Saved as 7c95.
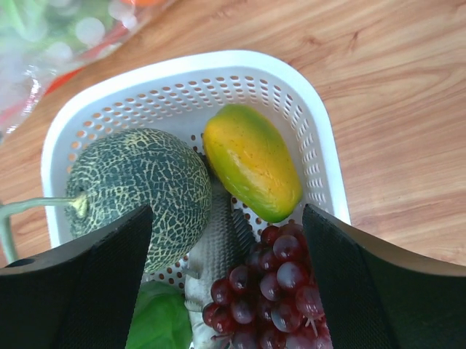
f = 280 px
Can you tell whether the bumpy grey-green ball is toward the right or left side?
left
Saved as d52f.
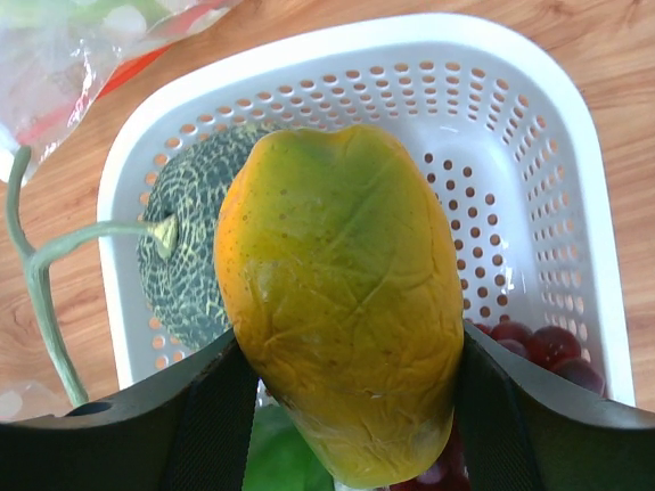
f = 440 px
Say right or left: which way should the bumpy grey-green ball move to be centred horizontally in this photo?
right
